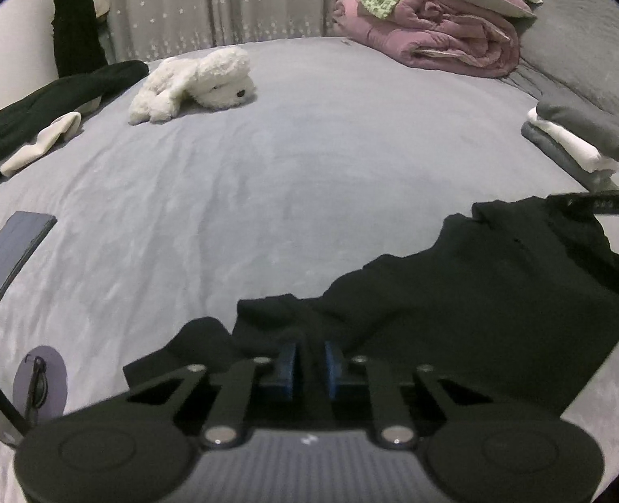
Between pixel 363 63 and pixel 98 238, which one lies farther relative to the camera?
pixel 363 63

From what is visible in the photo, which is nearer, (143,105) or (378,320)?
(378,320)

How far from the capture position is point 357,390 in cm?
8.9

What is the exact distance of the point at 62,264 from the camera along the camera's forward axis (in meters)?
0.25

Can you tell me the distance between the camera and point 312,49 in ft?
3.15

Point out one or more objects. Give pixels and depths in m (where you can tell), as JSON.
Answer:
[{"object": "black garment", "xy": [494, 289]}, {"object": "bed sheet", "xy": [271, 184], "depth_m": 0.324}, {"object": "toy", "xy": [199, 83], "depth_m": 0.463}]

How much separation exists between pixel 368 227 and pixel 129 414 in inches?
9.70

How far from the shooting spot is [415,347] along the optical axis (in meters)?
0.17

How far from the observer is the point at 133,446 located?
47 millimetres

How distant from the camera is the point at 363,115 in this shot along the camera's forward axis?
466 mm

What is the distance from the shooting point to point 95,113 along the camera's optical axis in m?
0.64

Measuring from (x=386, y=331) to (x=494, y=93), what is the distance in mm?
872

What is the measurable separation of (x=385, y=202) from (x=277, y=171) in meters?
0.13

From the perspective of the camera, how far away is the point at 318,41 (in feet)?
3.69

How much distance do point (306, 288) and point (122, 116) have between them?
652 millimetres

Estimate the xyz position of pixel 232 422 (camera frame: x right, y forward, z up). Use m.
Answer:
(-0.018, 0.061, -0.039)

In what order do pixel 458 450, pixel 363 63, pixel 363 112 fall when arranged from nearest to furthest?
pixel 458 450 → pixel 363 112 → pixel 363 63

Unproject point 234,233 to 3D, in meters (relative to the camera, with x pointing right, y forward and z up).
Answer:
(-0.068, 0.271, 0.017)
